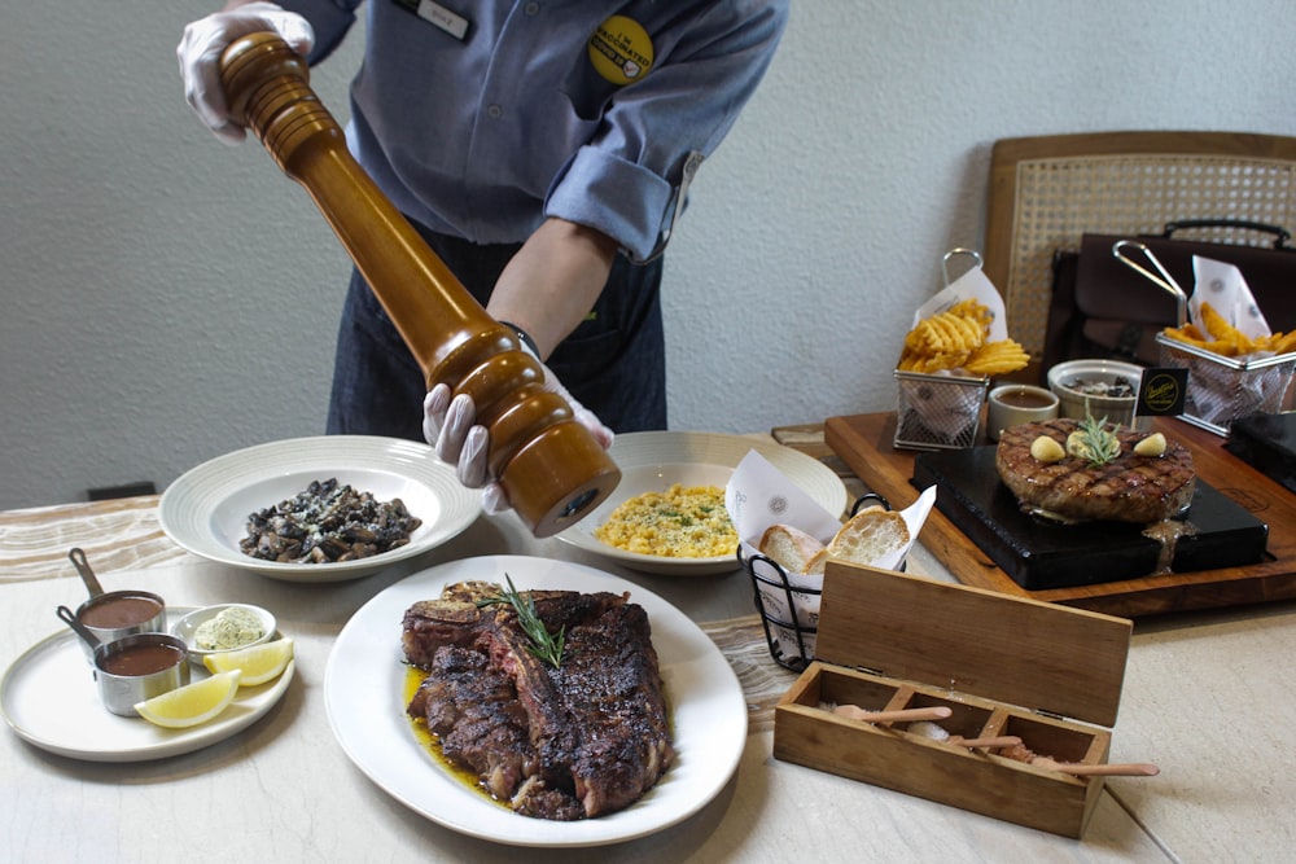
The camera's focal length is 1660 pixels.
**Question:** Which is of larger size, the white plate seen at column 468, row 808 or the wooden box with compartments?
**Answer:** white plate

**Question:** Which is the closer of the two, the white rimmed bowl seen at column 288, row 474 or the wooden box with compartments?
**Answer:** wooden box with compartments

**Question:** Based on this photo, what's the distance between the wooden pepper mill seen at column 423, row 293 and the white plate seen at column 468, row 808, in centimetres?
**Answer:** 33.8

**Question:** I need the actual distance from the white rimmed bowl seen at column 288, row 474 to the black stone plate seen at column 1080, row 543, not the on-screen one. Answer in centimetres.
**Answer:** 69.0

